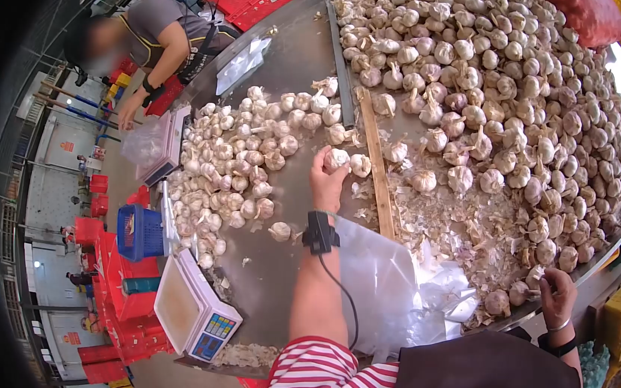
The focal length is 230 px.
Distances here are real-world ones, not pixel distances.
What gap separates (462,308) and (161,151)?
1049 mm

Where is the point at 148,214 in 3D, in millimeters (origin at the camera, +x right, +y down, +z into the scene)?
(-668, 77, 767)

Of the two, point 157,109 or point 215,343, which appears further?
point 157,109

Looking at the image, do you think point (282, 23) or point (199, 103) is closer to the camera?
point (282, 23)

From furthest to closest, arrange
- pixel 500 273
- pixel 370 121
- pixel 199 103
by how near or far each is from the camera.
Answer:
1. pixel 199 103
2. pixel 370 121
3. pixel 500 273

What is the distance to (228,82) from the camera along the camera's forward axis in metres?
0.818

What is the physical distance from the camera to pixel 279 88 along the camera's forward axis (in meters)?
0.693

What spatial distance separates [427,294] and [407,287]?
0.053 metres

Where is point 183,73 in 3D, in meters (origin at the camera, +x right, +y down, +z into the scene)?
(-0.588, -0.535, 0.821)

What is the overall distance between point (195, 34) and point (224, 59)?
206 mm

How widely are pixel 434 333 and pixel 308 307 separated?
0.273 metres

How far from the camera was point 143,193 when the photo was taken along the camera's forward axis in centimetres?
149.1

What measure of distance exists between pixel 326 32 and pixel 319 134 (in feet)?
1.313

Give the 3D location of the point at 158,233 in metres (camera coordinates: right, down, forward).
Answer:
(-0.645, 0.159, 0.805)

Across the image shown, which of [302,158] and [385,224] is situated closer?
[385,224]

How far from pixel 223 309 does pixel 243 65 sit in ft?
2.833

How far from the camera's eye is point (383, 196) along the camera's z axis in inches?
18.28

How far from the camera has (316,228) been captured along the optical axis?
36.5cm

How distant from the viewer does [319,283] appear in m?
0.355

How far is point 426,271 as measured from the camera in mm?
378

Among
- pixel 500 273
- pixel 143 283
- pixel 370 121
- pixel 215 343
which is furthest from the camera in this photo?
pixel 143 283

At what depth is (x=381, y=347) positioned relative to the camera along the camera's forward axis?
0.389 m

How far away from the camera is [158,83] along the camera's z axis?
596 mm
